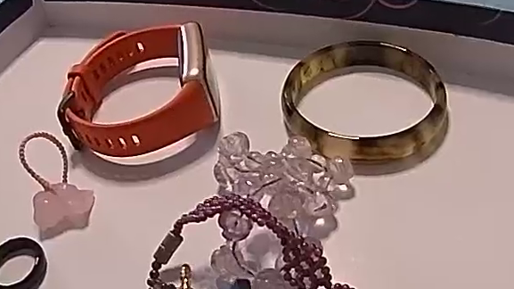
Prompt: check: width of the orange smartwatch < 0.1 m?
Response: yes

